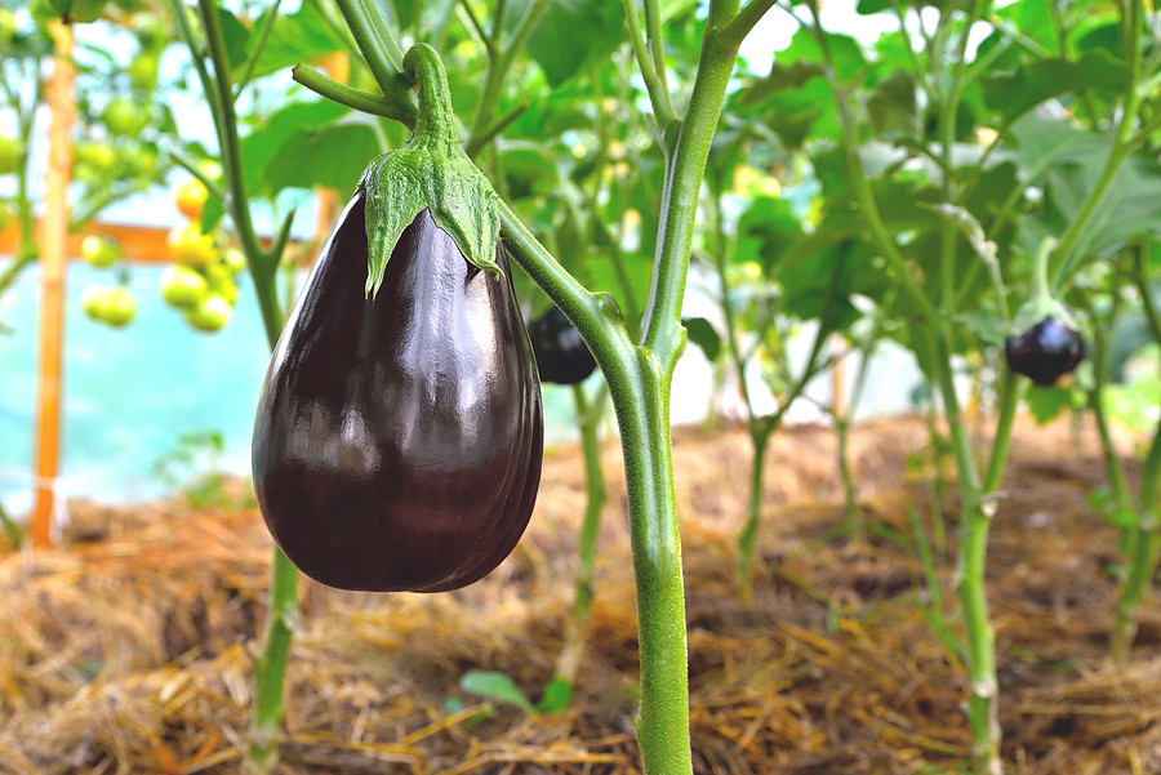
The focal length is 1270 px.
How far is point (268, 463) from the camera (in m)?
0.584
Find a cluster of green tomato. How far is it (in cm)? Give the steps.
Location: (179, 279)
Edges: (81, 293), (244, 259)
Size in the image = sqrt((244 - 81)^2 + (293 - 259)^2) = 167 px
True size: about 22.0 cm
Depth = focal length * true size / size in the image = 1270 * 22.0 / 167 = 167.3 cm
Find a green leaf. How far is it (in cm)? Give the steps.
Location: (1050, 81)
Edges: (984, 97), (1124, 66)
Size in the image = sqrt((1124 - 984)^2 + (97 - 66)^2) = 143 px
True size: about 10.7 cm
Depth = focal length * true size / size in the image = 1270 * 10.7 / 143 = 95.0 cm
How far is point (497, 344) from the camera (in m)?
0.591
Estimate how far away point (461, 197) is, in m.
0.571
